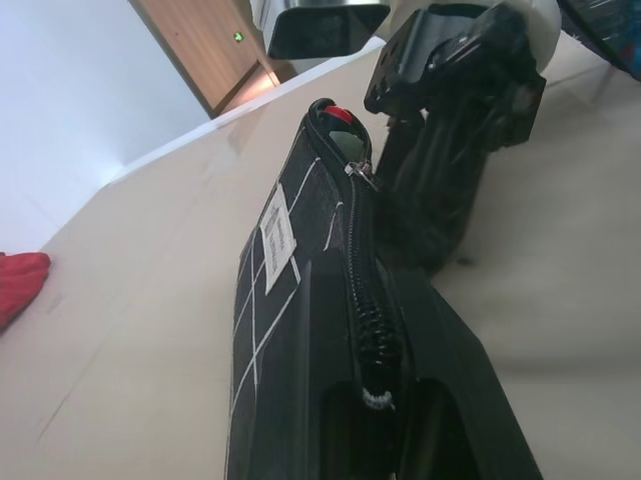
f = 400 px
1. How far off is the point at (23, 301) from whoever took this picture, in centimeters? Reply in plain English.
Maybe 46.9 centimetres.
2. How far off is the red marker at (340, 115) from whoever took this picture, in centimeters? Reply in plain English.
Maybe 16.6 centimetres.
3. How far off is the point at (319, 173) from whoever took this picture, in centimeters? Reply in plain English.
Maybe 14.7 centimetres.
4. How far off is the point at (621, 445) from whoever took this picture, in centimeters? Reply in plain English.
Maybe 10.6 centimetres.
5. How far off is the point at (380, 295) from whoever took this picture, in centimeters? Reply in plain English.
Maybe 7.0 centimetres.
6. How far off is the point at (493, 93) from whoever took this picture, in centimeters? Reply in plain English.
Maybe 14.5 centimetres.
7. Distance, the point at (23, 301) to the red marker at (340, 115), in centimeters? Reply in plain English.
I get 48.6 centimetres.
